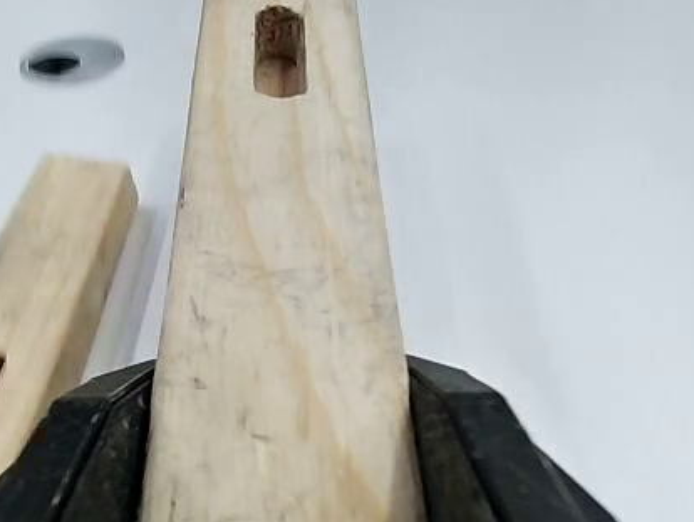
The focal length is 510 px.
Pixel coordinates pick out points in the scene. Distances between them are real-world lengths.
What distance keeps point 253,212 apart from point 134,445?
0.048 m

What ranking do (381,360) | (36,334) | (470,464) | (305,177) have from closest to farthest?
(470,464)
(381,360)
(305,177)
(36,334)

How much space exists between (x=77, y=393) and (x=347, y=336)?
4.2 cm

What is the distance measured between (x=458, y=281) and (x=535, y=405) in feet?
0.170

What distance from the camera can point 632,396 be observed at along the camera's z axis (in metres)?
0.165

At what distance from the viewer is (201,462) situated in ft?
0.222

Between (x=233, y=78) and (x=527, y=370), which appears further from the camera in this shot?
(x=527, y=370)

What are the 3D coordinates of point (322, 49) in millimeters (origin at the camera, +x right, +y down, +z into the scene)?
(-6, -49, 129)

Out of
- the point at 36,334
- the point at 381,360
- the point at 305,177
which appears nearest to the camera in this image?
the point at 381,360

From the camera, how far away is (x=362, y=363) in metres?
0.080

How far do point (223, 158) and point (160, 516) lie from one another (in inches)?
2.73

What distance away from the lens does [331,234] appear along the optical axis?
0.318 feet

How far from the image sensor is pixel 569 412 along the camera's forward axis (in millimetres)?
157

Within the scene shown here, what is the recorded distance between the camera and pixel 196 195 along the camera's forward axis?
0.324ft

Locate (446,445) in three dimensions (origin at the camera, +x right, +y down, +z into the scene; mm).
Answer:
(13, 24, 65)

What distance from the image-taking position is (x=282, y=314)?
84mm

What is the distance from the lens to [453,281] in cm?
19.0

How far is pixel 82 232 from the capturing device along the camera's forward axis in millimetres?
165

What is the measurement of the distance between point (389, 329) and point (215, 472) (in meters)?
0.036

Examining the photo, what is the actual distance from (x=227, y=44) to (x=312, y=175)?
44 millimetres

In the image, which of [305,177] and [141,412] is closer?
[141,412]

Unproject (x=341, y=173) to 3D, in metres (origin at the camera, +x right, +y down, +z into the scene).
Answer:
(-0.001, -0.017, 0.107)
